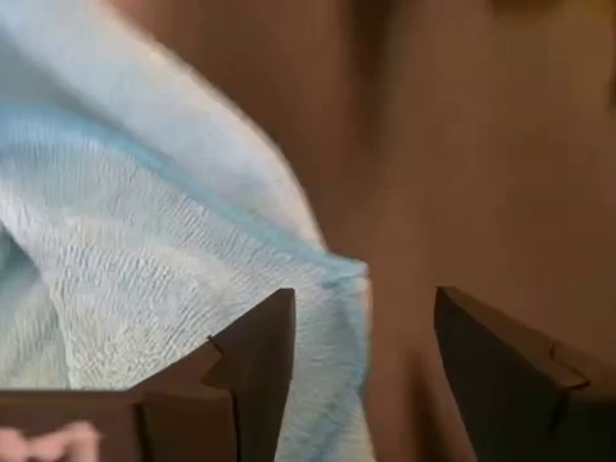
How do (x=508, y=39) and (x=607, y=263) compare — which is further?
(x=508, y=39)

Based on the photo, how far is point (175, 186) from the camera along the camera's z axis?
6.31 inches

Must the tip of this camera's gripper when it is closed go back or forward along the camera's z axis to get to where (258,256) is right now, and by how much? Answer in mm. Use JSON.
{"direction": "forward", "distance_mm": 39}

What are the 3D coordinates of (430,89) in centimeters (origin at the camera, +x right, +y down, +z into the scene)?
(6.0, -6.9, 20.1)

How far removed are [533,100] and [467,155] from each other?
0.050m

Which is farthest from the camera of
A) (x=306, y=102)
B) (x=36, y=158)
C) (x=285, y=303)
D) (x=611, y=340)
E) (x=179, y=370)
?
(x=306, y=102)

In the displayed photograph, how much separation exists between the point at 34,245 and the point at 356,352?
118mm

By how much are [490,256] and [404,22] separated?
15.4cm

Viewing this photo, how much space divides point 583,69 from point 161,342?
0.751 ft

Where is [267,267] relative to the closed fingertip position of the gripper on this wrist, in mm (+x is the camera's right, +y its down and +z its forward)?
(-29, -6, 38)

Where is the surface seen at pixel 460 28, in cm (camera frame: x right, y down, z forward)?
(8.4, -11.2, 22.7)

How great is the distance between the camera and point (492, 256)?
14.8 centimetres

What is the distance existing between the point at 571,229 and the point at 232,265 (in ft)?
0.414

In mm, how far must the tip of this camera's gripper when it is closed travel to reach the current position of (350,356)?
30

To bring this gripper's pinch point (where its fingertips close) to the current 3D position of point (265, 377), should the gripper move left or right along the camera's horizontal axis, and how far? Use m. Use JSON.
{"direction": "left", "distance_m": 0.022}

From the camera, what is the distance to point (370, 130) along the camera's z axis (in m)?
0.188

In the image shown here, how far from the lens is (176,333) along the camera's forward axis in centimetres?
13.7

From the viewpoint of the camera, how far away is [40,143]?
6.49 inches

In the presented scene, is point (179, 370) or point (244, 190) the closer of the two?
point (179, 370)

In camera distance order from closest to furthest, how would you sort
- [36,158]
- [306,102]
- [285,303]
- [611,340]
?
[285,303] < [611,340] < [36,158] < [306,102]

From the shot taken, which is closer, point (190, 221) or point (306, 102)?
point (190, 221)

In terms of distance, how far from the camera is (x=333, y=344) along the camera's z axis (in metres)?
0.133

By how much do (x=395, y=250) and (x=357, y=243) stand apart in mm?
14

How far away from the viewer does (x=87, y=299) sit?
0.142m

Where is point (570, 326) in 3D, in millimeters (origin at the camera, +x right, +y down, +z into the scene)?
(86, 31, 132)

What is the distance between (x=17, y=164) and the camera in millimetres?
163

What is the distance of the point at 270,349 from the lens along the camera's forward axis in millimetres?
76
